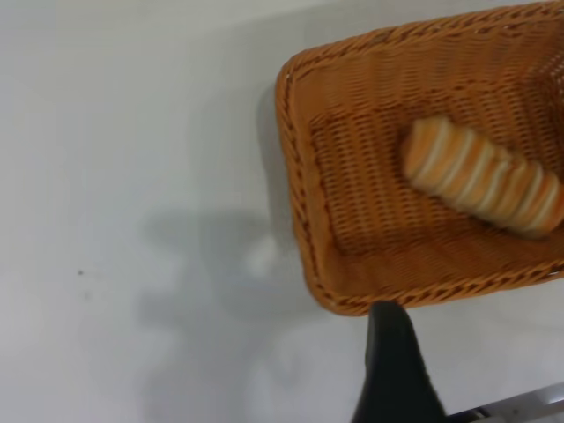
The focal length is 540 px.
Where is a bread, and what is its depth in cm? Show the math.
Pixel: (479, 177)
Edges: (467, 213), (501, 146)
Size in pixels = sqrt((501 - 467)^2 + (213 - 146)^2) = 75 px
Real size ≈ 6.2 cm
Distance from the camera = focal length * real size / size in pixels = 540 * 6.2 / 75 = 44.6 cm
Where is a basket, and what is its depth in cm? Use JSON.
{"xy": [298, 193], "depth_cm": 39.8}
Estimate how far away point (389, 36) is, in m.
0.419
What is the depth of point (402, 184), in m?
0.490
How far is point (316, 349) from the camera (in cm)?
49.0
